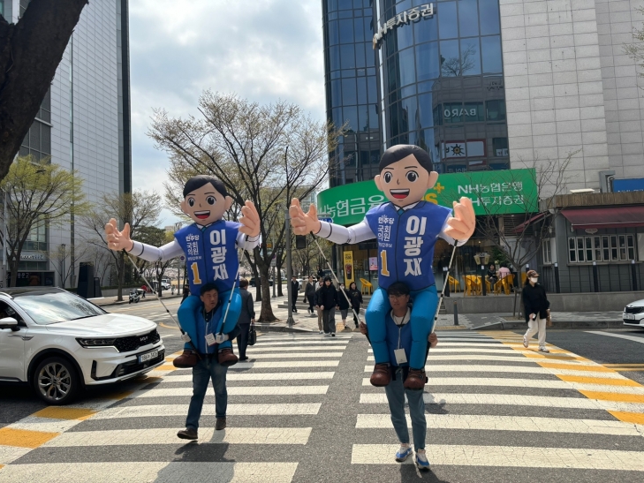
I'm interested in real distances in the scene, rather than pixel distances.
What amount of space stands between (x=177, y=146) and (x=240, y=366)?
12.3 metres

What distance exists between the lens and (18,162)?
28031 millimetres

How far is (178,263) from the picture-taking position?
54204mm

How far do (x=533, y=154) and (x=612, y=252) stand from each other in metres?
7.22

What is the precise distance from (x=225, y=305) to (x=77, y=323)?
3.46m

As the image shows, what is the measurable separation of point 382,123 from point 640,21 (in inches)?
594

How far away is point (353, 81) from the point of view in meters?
45.8

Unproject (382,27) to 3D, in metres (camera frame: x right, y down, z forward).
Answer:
(3.56, -12.69, 29.53)

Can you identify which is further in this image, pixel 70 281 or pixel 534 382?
pixel 70 281

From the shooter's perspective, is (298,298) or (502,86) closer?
(502,86)

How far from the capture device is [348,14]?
4644 centimetres

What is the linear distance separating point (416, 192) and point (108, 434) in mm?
4251

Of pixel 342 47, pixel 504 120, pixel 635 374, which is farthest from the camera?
pixel 342 47

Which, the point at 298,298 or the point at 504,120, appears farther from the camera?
the point at 298,298

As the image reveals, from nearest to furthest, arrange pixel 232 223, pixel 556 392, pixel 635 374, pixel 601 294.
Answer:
pixel 232 223
pixel 556 392
pixel 635 374
pixel 601 294

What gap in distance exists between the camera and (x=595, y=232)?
20557 mm

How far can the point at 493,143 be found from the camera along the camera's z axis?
25977mm

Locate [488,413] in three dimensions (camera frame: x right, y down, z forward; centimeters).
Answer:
(195, 202, 583)

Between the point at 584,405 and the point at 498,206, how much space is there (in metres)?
17.6

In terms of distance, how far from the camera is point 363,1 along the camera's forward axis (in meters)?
46.0

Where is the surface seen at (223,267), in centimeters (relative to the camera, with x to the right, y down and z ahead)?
(-108, 29, 545)

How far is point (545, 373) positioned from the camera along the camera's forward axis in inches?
318

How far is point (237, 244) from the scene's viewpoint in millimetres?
5608
